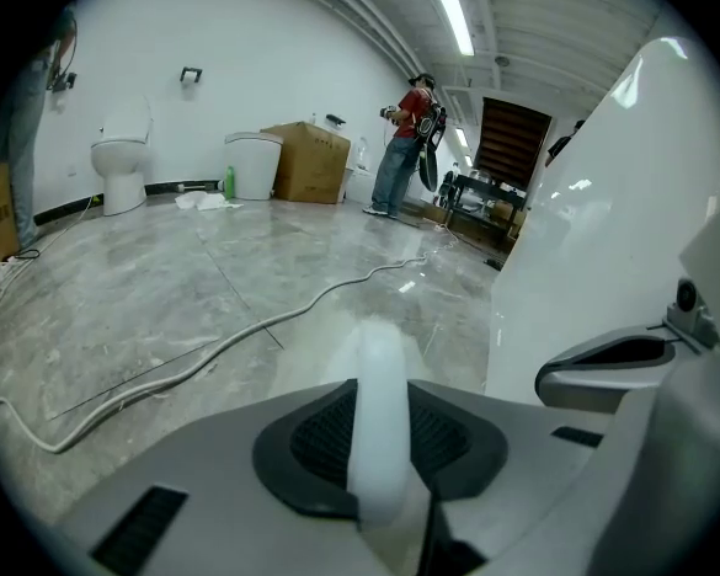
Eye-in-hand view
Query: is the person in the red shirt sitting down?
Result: No, they're standing
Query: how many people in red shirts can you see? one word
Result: One
Query: Find the distance between the spot at pixel <336, 356> and the camera.
Result: About 10.4 inches.
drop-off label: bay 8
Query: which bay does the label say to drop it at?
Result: Bay 8
Query: So is the cardboard box @ <305, 163> further from the camera than 30 inches, would you say? Write 1 for yes and 0 for no.
Result: 1
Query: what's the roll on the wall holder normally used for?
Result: It's toilet paper, used for wiping after using the toilet.
